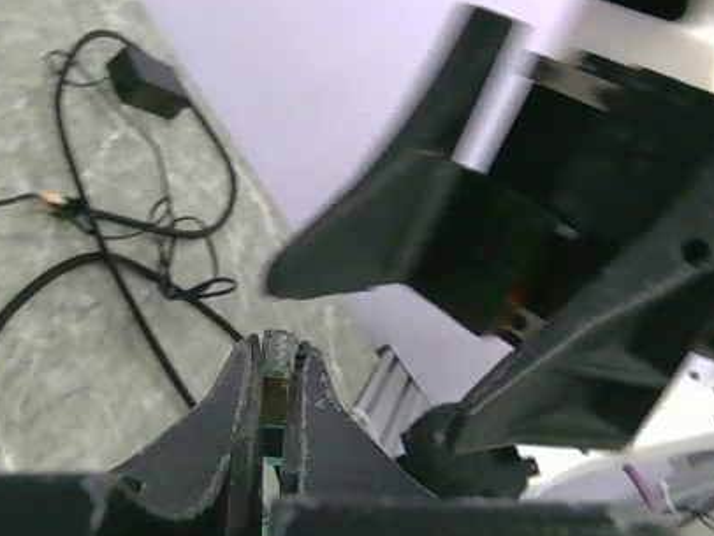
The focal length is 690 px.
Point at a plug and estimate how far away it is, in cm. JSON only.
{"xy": [148, 85], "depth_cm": 60.0}
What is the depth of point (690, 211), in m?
0.176
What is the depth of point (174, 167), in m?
0.624
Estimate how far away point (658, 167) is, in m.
0.199
